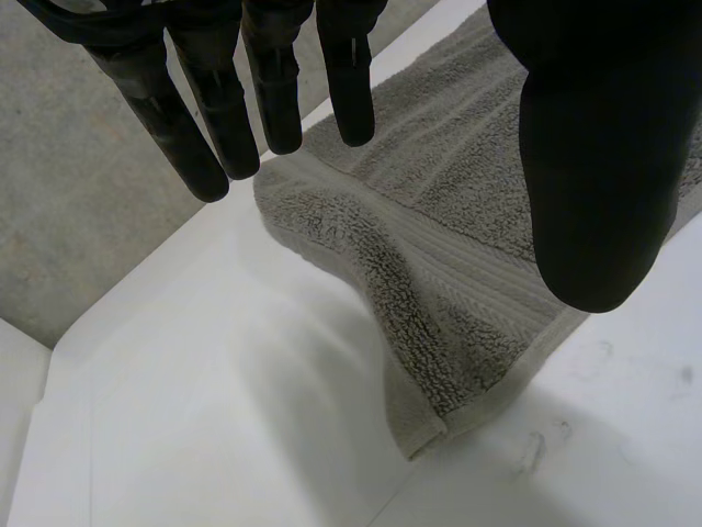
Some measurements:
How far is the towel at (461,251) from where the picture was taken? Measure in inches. The towel at (461,251) sits about 8.8 inches away.
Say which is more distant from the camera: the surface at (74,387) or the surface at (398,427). My answer is the surface at (74,387).
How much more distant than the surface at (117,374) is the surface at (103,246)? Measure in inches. By about 8.2 inches.
